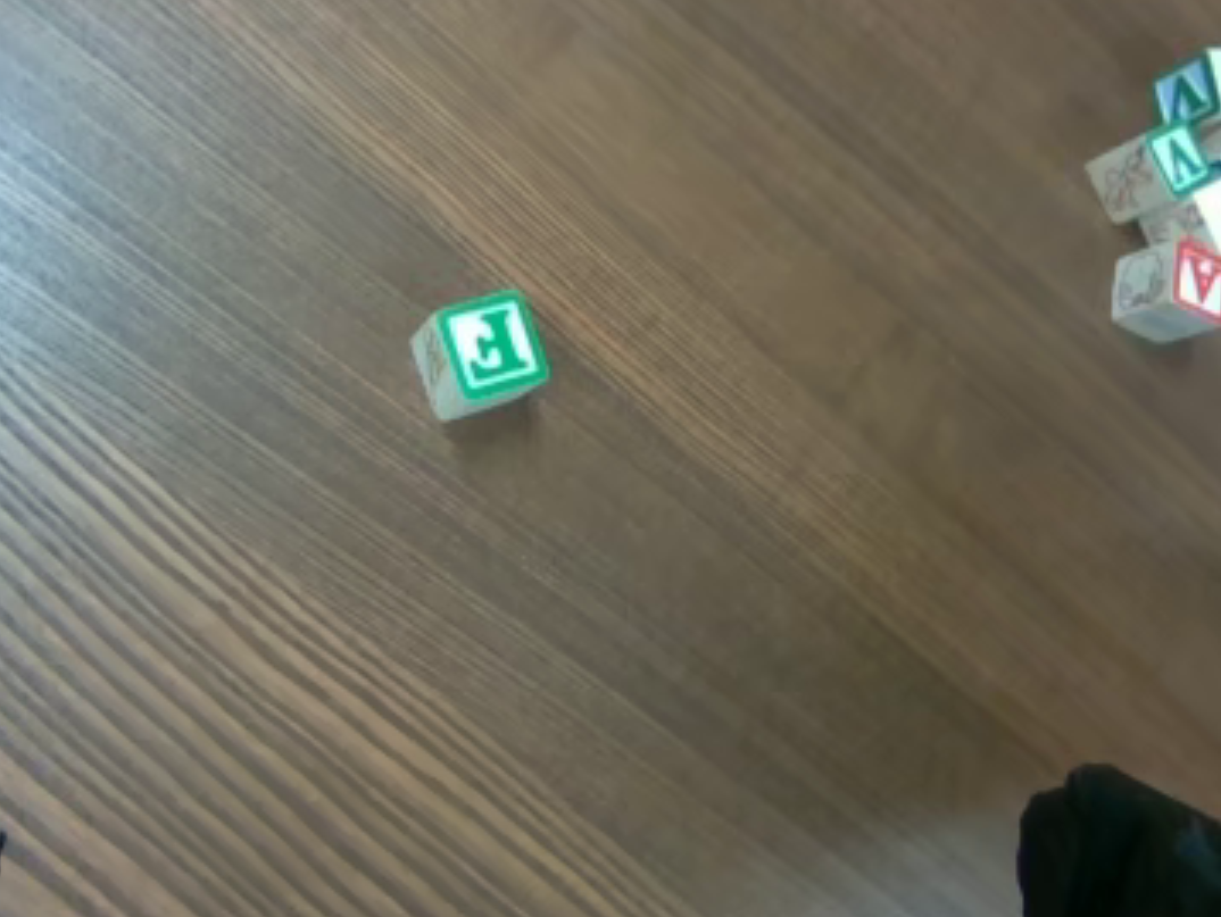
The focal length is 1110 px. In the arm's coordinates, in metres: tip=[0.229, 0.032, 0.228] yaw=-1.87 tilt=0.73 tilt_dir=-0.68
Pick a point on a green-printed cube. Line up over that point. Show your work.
Green-printed cube: pixel (475, 346)
Spot straight below the gripper: (244, 718)
Gap right in the image ≈ 0.057 m
Gap up in the image ≈ 0.110 m
Image right, in the arm's axes = (cos(yaw), sin(yaw)) = (cos(-1.87), sin(-1.87)) = (-0.295, -0.956)
Image up, in the arm's axes = (-sin(yaw), cos(yaw)) = (0.956, -0.295)
Move = gap right × image right + gap up × image up = 0.057 × (-0.295, -0.956) + 0.110 × (0.956, -0.295) = (0.088, -0.087) m
Target = tip + move = (0.229, 0.032) + (0.088, -0.087) = (0.317, -0.055) m
Distance to move = √(0.088² + (-0.087)²) = 0.124 m
Lined up to begin with (within 0.02 m)? 0.124 ≥ 0.02, so no
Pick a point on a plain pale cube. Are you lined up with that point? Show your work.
Plain pale cube: pixel (1168, 291)
Spot straight below the gripper: (244, 718)
Gap right in the image ≈ 0.344 m
Gap up in the image ≈ 0.165 m
Image right, in the arm's axes = (cos(yaw), sin(yaw)) = (cos(-1.87), sin(-1.87)) = (-0.295, -0.956)
Image up, in the arm's axes = (-sin(yaw), cos(yaw)) = (0.956, -0.295)
Move = gap right × image right + gap up × image up = 0.344 × (-0.295, -0.956) + 0.165 × (0.956, -0.295) = (0.056, -0.378) m
Target = tip + move = (0.229, 0.032) + (0.056, -0.378) = (0.285, -0.346) m
Distance to move = √(0.056² + (-0.378)²) = 0.382 m
Lined up (within 0.02 m)? 0.382 ≥ 0.02, so no
